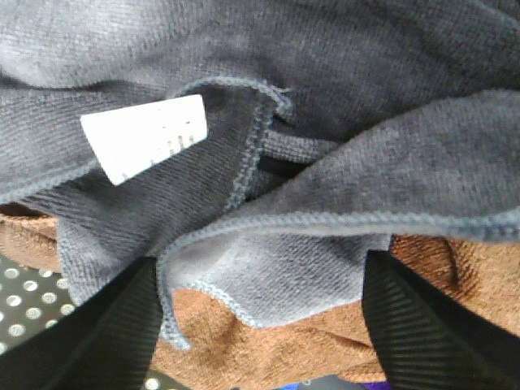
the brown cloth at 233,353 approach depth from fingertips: 2.9 centimeters.
